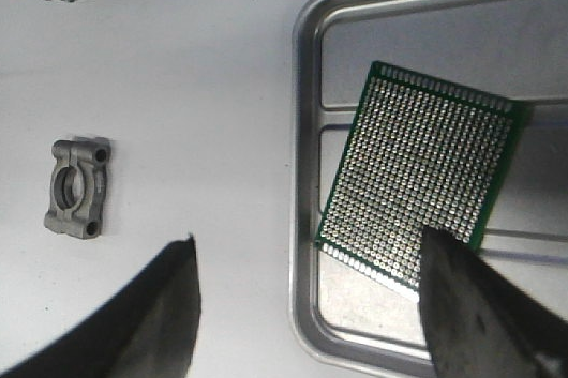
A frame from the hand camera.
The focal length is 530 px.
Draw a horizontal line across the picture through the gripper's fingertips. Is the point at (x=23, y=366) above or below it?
Below

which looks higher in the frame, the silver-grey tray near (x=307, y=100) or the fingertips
The silver-grey tray near (x=307, y=100)

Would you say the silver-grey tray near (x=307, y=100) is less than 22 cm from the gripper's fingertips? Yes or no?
Yes

